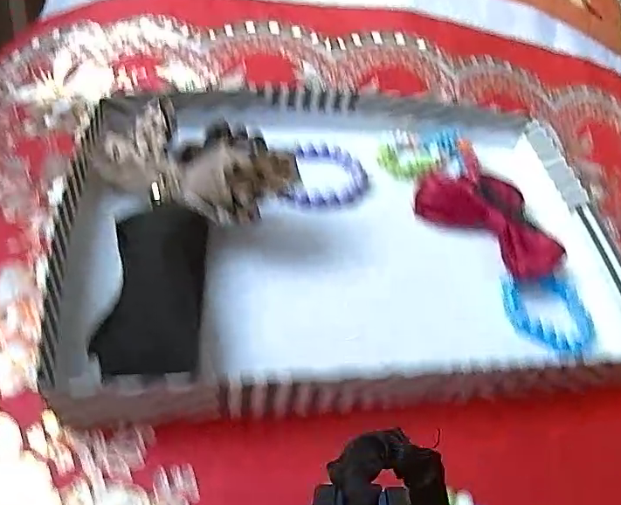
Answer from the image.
depth of point (455, 32) (cm) ... 47
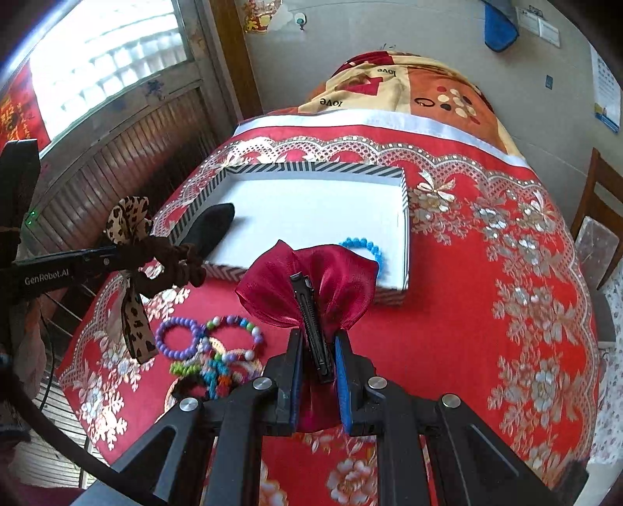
depth of point (160, 141) (cm) ... 48
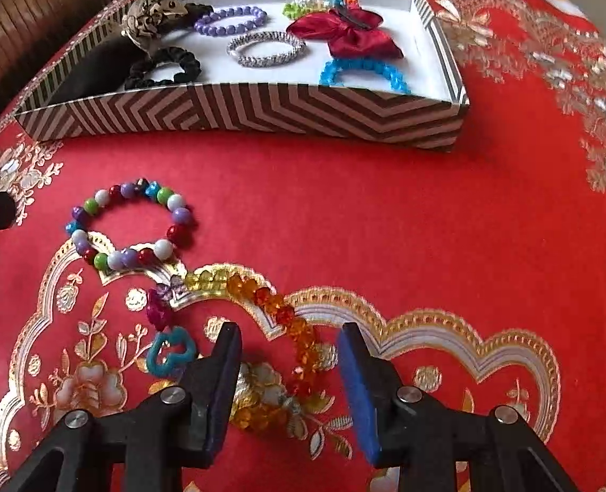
depth of point (494, 368) (cm) ... 12
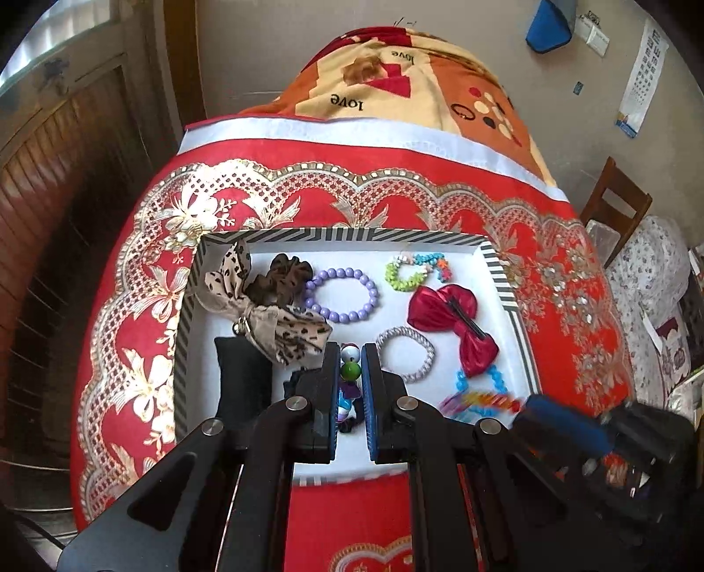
depth of point (236, 218) (cm) ... 30
